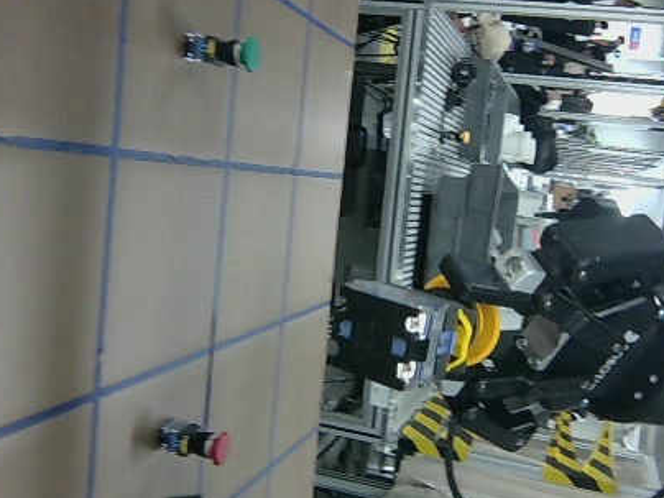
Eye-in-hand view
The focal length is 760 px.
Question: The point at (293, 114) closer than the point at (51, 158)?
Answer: Nope.

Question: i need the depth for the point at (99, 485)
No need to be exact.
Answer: Around 81 cm.

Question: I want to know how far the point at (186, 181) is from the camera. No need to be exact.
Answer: Around 89 cm.

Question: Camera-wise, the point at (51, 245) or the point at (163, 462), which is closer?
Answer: The point at (51, 245).

